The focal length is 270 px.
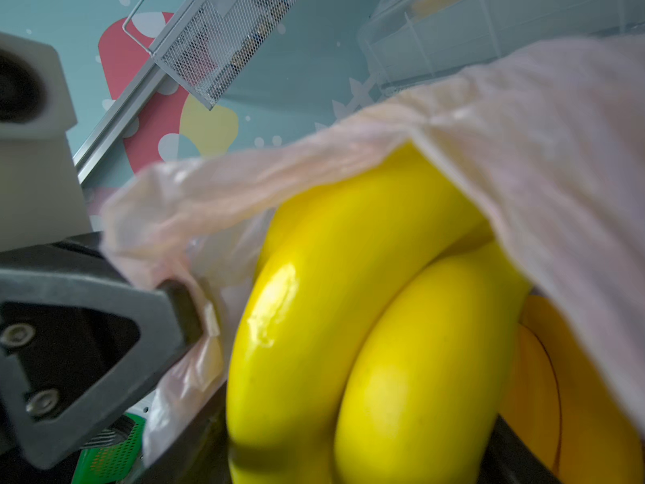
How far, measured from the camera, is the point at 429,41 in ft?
1.191

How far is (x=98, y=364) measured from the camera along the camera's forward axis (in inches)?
4.18

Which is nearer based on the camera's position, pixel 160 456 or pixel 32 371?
pixel 160 456

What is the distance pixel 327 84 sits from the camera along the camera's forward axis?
0.584m

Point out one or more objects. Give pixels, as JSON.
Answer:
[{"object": "banana", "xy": [338, 335]}]

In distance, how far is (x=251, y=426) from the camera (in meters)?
0.063

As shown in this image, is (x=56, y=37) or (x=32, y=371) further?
(x=56, y=37)

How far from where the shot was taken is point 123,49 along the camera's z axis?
17.81 inches

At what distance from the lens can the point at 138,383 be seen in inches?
3.33

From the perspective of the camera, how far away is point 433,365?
5.2 cm

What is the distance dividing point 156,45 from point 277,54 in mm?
204

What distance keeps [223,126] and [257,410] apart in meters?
0.566

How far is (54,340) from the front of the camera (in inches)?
3.87

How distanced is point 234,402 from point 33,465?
0.087 m

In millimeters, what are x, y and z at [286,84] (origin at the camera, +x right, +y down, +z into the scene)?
(-73, -302, 554)

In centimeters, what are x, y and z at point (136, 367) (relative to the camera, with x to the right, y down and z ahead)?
(-5.4, 3.4, 8.4)

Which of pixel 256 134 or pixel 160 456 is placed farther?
pixel 256 134

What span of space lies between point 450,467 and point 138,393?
0.287 ft
